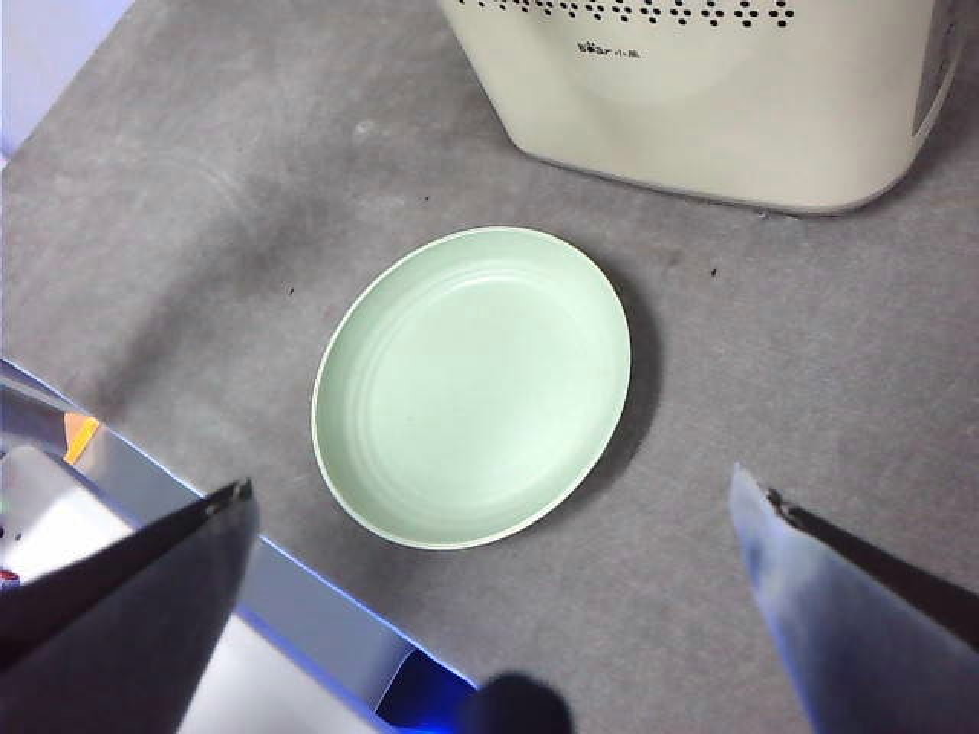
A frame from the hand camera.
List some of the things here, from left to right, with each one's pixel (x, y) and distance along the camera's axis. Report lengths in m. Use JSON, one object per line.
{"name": "light green plate", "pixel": [470, 389], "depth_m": 0.409}
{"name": "beige plastic appliance", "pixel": [805, 106], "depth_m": 0.301}

